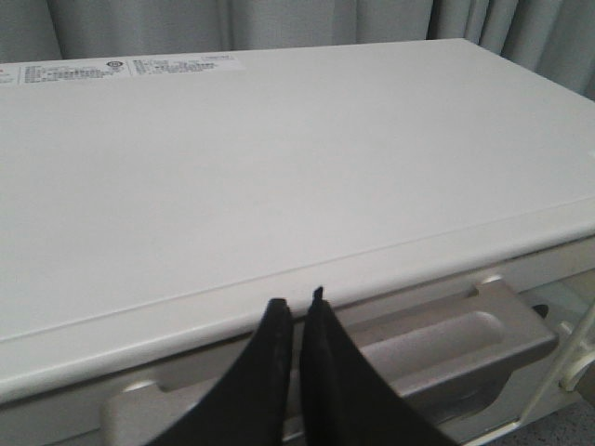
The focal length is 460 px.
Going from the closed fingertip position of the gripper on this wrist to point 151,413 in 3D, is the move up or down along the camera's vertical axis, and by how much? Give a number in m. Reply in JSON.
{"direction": "down", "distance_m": 0.019}

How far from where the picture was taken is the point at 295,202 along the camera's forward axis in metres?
0.16

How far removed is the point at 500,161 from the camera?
19.9cm

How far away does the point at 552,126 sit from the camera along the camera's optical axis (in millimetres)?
232

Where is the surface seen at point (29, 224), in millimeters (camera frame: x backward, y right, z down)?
(-143, -83, 6)

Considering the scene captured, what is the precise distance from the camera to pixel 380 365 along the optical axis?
130 millimetres

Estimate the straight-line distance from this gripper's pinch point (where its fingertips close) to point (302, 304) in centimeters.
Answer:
1.2

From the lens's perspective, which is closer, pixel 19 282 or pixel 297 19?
pixel 19 282

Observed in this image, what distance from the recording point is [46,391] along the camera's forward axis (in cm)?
10.9

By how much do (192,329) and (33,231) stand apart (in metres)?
0.06

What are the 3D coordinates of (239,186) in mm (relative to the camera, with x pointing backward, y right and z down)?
(-169, -22, -7)

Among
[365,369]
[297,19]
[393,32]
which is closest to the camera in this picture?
[365,369]

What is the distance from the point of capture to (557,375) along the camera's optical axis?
0.823 ft

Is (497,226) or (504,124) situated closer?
(497,226)

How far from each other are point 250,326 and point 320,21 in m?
0.38

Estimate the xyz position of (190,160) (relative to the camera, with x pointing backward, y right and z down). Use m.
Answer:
(-0.180, -0.042, -0.017)

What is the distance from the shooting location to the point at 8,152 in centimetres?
17.4

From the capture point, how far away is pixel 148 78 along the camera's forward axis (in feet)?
0.79

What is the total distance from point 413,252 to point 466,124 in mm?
107

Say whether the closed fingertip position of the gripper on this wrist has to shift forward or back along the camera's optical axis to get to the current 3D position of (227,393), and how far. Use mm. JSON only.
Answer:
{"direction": "back", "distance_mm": 44}

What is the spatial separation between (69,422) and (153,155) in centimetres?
9.8

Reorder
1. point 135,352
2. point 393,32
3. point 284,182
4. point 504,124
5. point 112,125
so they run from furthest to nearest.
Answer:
point 393,32 → point 504,124 → point 112,125 → point 284,182 → point 135,352

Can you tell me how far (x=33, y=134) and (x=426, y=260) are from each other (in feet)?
0.52

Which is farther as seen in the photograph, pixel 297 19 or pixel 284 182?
pixel 297 19

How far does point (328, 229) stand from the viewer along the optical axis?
0.15 m

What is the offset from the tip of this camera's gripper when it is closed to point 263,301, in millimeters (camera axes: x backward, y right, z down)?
(-10, -9, -6)

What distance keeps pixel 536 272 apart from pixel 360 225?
72mm
